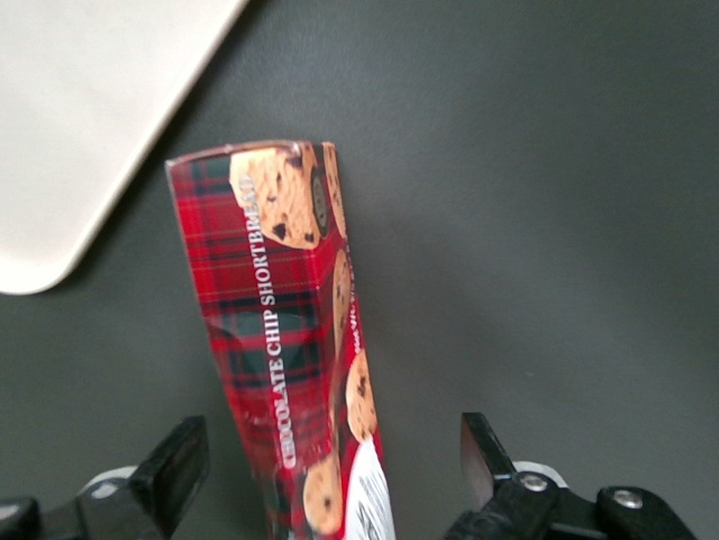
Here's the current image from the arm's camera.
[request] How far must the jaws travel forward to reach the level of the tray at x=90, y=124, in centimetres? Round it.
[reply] 4
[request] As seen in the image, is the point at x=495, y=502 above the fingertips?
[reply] no
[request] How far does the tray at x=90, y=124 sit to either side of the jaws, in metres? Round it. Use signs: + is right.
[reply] -0.10
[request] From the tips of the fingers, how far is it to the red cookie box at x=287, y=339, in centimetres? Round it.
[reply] 5
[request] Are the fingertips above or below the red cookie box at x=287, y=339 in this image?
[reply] below
